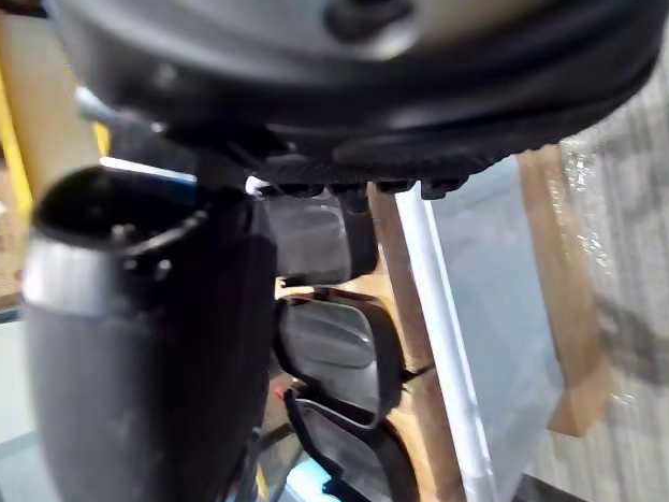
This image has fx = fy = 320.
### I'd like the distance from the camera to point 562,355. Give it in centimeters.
59.2 centimeters.

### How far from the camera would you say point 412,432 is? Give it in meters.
0.389 meters.

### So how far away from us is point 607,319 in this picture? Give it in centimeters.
66.6 centimeters.

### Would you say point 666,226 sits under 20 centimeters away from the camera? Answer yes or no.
No.

